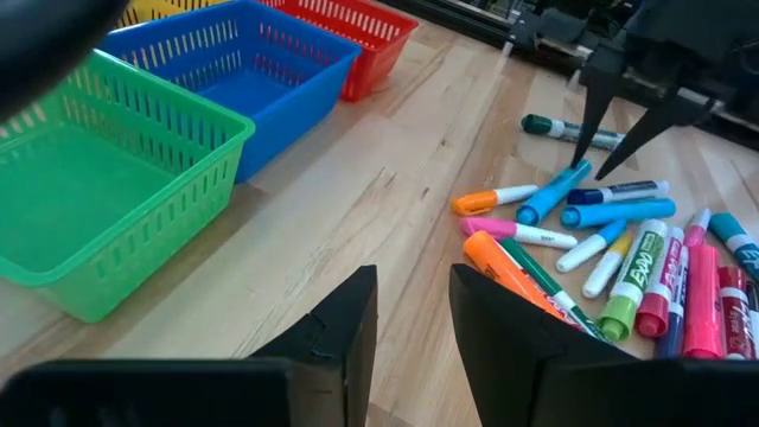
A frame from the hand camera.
* **axial distance tip to the pink marker located at (502, 229):** 14 centimetres
* **tool tip to the green basket located at (122, 150):** 21 centimetres
* **remaining stroke from fingertips to the pale green marker located at (618, 314):** 9 centimetres
* **gripper-frame in-plane gripper move to the pale green marker located at (618, 314):** 13 centimetres to the right / 7 centimetres down
* **the blue basket located at (235, 51) lateral offset from the fingertips:** 14 centimetres to the left
